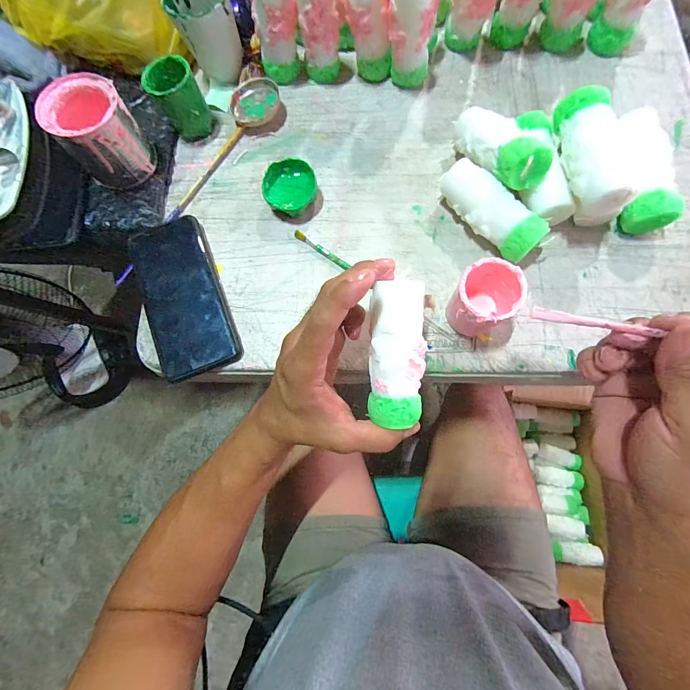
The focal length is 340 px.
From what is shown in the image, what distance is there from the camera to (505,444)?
1.702 feet

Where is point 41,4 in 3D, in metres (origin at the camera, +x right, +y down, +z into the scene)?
(-0.312, -0.349, 0.353)

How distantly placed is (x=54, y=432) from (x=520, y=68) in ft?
4.849

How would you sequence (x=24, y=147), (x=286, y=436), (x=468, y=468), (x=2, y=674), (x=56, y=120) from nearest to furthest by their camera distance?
(x=286, y=436), (x=56, y=120), (x=24, y=147), (x=468, y=468), (x=2, y=674)

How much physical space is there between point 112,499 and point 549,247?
1.301 meters

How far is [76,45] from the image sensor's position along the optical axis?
1.277 ft

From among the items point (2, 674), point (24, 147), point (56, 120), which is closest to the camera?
point (56, 120)

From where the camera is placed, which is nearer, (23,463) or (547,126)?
(547,126)

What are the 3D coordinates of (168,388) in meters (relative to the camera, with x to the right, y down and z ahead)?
(-0.551, 0.137, 1.071)

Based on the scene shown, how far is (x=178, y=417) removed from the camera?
1.085m

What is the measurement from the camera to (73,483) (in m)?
1.076

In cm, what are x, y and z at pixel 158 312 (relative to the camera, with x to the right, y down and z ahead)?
(-18.0, -3.1, 33.2)

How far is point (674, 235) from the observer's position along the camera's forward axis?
33.3 cm

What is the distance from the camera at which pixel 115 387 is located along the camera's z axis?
1.102 metres

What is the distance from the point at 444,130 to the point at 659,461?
35.7 cm

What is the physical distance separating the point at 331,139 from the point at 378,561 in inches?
18.51

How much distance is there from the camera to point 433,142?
374mm

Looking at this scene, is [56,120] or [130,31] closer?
[56,120]

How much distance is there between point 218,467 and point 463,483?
0.371 meters

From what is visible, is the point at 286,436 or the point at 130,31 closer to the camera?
the point at 286,436

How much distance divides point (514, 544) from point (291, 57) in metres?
0.665

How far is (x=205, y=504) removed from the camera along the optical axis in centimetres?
30.9

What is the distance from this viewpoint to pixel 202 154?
1.284 ft
